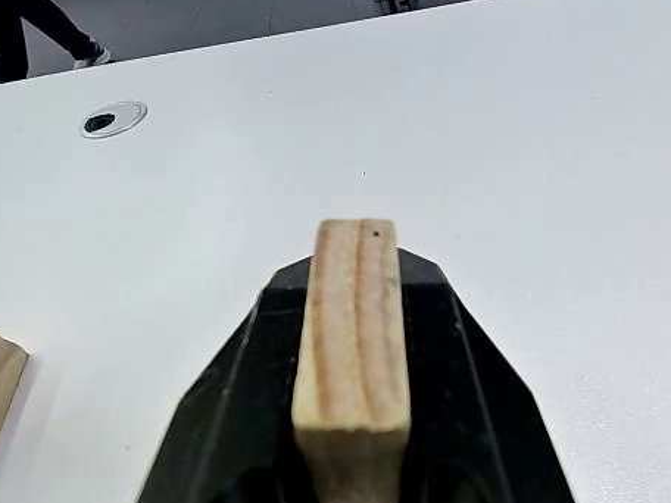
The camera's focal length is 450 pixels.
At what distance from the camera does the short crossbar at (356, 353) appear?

2.4 in

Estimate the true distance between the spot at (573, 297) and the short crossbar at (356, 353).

6.5 in

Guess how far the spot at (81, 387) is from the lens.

8.0 in

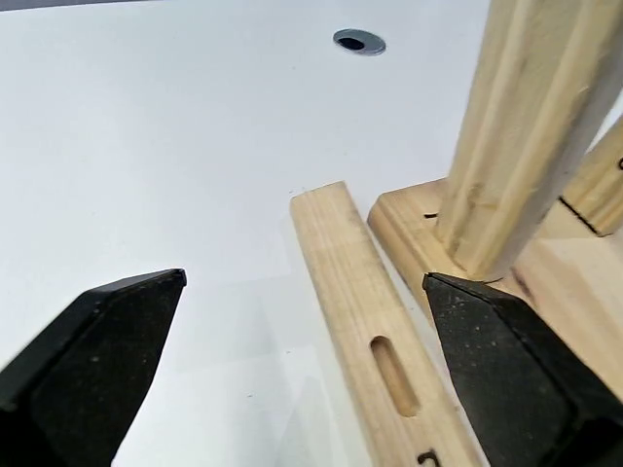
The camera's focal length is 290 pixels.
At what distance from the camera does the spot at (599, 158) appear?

6.2 in

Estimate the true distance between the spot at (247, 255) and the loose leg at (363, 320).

3.2 in

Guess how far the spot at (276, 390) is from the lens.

5.4 in

